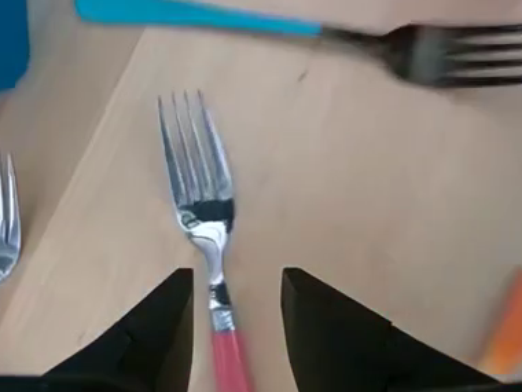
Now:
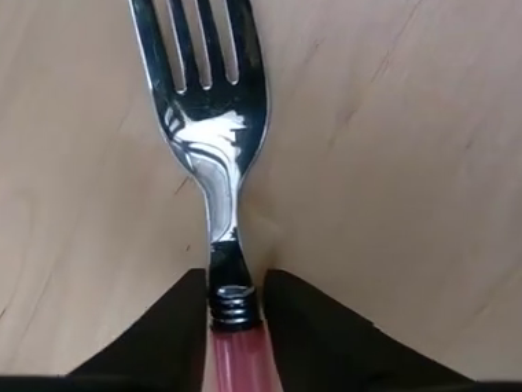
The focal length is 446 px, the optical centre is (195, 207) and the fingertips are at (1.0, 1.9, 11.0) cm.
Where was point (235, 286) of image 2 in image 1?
[222, 305]
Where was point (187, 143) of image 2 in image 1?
[193, 232]
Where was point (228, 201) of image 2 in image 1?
[218, 260]
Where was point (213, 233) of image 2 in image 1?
[210, 279]
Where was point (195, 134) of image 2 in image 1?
[202, 227]
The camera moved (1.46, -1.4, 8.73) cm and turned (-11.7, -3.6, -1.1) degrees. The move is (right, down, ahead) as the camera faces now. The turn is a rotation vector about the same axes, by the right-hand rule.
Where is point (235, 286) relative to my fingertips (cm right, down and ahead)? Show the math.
Same point in image 1: (222, 305)
Lens distortion: small
Corrected for the turn = (222, 305) rotated by (11.7, 3.6, 1.1) degrees = (248, 213)
Parallax in y = 213 - 286 = -73 px
Pixels from centre = 213 - 207 = 6 px
Depth = (focal length * move down - pixels from centre * move ahead) / parallax = (446 * (-1.4) - 6 * 8.73) / (-73) = (-624.4 - 52.38) / (-73) = -676.78 / (-73) = 9.3 cm
Right of the camera = (x - centre x) * depth / focal length = (235 - 195) * 9.3 / 446 = 0.8 cm
Down from the camera = (y - centre y) * depth / focal length = (286 - 207) * 9.3 / 446 = 1.6 cm
From the fingertips = (right, down, depth) - fingertips = (0.8, 1.6, 9.3) - (1.0, 1.9, 11.0) = (-0.2, -0.3, -1.7) cm
Between the fingers? yes
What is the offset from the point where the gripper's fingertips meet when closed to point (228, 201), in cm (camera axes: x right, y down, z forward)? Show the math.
Same point in image 1: (218, 260)
Lens distortion: small
Corrected for the turn = (218, 260) rotated by (11.7, 3.6, 1.1) degrees = (246, 169)
Parallax in y = 169 - 201 = -32 px
Pixels from centre = 169 - 207 = -38 px
Depth = (focal length * move down - pixels from centre * move ahead) / parallax = (446 * (-1.4) - (-38) * 8.73) / (-32) = (-624.4 - (-331.74)) / (-32) = -292.66 / (-32) = 9.1 cm
Right of the camera = (x - centre x) * depth / focal length = (228 - 195) * 9.1 / 446 = 0.7 cm
Down from the camera = (y - centre y) * depth / focal length = (201 - 207) * 9.1 / 446 = -0.1 cm
From the fingertips = (right, down, depth) - fingertips = (0.7, -0.1, 9.1) - (1.0, 1.9, 11.0) = (-0.3, -2.0, -1.9) cm
Between the fingers? no
